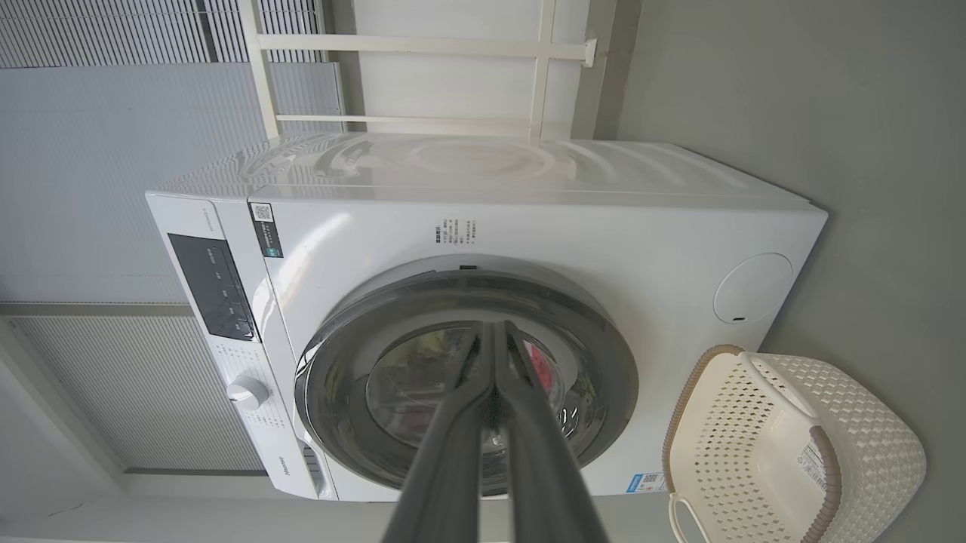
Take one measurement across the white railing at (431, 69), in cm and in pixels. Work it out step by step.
True span ~ 69.7 cm
Opposite edges: (252, 69), (548, 69)
Span in the image = 548 - 252 = 296 px
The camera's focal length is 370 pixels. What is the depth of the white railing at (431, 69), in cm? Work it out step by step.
Distance = focal length * true span / span in the image = 370 * 69.7 / 296 = 87.1 cm
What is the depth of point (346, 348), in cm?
43.5
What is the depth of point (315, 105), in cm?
95.9
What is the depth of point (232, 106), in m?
0.927
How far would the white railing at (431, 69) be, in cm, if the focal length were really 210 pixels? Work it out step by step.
Distance = focal length * true span / span in the image = 210 * 69.7 / 296 = 49.4 cm
